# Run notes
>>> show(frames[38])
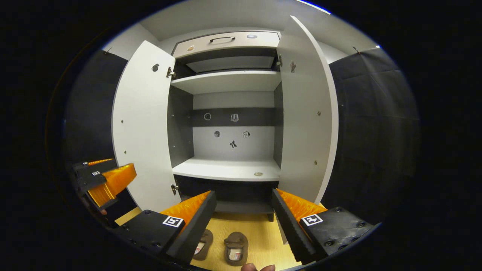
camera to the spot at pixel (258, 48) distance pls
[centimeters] It's roughly 38 cm from the lens.
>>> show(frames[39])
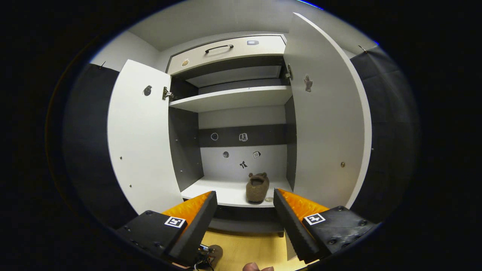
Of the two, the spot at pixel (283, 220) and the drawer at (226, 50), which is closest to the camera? The spot at pixel (283, 220), by the look of it.
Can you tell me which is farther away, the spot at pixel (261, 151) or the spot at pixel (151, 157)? That's the spot at pixel (261, 151).
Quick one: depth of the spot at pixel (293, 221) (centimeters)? 7 cm from the camera.
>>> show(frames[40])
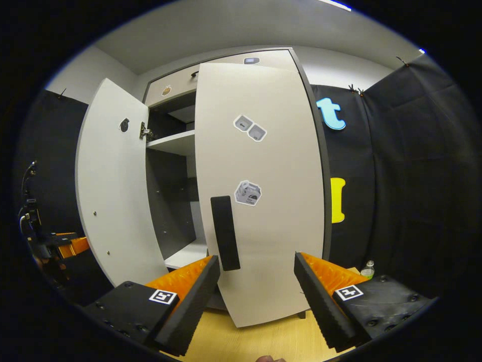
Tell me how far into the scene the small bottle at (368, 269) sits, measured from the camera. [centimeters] 41 cm or so.
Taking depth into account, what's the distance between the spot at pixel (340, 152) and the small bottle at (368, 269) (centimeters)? Just about 82 cm.
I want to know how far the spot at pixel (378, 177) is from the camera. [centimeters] 82 cm or so.
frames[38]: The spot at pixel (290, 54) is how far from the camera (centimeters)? Looks like 25 cm.
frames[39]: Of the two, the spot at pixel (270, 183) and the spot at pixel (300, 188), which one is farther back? The spot at pixel (270, 183) sits farther back.
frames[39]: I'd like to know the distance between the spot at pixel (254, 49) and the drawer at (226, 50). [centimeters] Estimated: 11 cm.
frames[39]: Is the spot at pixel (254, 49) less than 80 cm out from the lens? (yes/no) Yes
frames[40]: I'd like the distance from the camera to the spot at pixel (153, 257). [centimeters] That's 39 cm.
